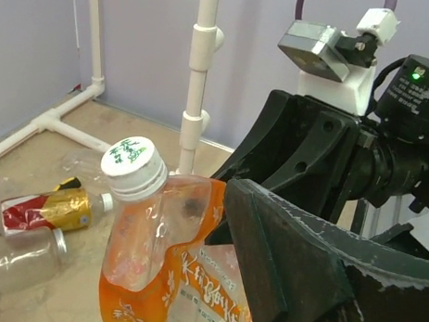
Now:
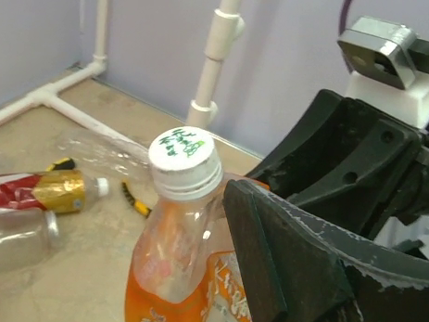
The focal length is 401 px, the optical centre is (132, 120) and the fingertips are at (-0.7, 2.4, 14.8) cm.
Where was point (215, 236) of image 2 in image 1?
[173, 230]
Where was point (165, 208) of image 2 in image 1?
[131, 211]
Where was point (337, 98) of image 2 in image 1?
[286, 97]
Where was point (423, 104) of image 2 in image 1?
[359, 93]
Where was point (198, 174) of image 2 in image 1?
[141, 176]
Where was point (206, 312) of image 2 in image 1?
[168, 298]
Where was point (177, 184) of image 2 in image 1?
[125, 186]
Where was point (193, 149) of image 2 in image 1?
[135, 155]
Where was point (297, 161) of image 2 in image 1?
[258, 158]
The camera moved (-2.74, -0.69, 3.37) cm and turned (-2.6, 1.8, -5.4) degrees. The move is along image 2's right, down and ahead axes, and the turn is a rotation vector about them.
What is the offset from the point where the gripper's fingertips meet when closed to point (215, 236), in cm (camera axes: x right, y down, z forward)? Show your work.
Match in image 1: (173, 230)
Lens distortion: small
Corrected for the turn = (173, 230) rotated by (2.6, -1.8, 5.4) degrees = (150, 213)
Disparity in x = 150 - 215 = -65 px
Pixels from centre = 150 - 132 = 18 px
Depth = (focal length * move right - pixels from centre * move ahead) / disparity = (401 * (-2.74) - 18 * 3.37) / (-65) = (-1098.74 - 60.66) / (-65) = -1159.4 / (-65) = 17.8 cm
Right of the camera = (x - centre x) * depth / focal length = (215 - 132) * 17.8 / 401 = 3.7 cm
Down from the camera = (y - centre y) * depth / focal length = (236 - 120) * 17.8 / 401 = 5.1 cm
From the fingertips = (right, down, depth) - fingertips = (3.7, 5.1, 17.8) - (-0.7, 2.4, 14.8) = (4.4, 2.7, 3.0) cm
Between the fingers? no
